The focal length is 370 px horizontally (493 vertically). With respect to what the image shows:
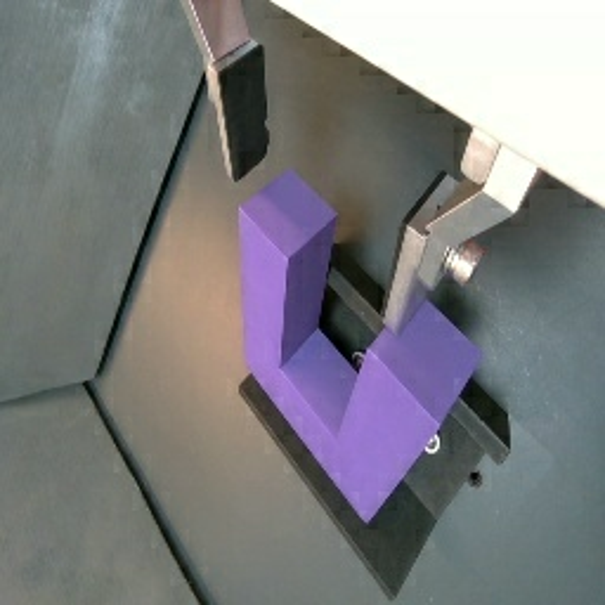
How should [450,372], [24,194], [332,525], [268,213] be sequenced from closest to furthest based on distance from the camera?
[450,372]
[268,213]
[332,525]
[24,194]

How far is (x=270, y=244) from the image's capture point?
0.486 ft

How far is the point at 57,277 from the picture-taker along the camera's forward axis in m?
0.314

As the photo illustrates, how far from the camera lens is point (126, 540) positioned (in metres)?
0.305

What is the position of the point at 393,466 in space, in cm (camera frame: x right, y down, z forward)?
(3.9, 5.0, 14.8)

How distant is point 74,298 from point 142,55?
166 millimetres

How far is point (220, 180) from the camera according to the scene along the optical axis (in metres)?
0.280

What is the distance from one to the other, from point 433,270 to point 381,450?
6.8 cm

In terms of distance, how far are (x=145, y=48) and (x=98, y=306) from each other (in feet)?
0.549

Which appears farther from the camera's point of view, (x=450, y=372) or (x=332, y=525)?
(x=332, y=525)

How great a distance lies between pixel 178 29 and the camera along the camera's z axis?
26.6 cm

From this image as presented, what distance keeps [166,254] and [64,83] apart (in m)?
0.116

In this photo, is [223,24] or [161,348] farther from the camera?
[161,348]

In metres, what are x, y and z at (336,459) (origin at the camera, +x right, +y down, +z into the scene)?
(0.021, 0.061, 0.189)

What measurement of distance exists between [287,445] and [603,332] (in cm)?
16.3

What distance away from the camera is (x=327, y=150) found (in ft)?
0.777

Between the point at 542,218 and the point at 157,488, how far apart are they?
0.319 metres

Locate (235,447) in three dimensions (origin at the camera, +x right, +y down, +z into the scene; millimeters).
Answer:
(-46, 82, 277)

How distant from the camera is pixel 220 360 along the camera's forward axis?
0.283 m

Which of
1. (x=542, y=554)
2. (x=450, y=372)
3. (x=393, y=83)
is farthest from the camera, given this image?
(x=393, y=83)

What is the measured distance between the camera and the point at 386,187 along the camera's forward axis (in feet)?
0.717

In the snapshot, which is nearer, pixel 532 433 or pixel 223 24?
pixel 223 24

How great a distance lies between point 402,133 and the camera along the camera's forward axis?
0.700 ft
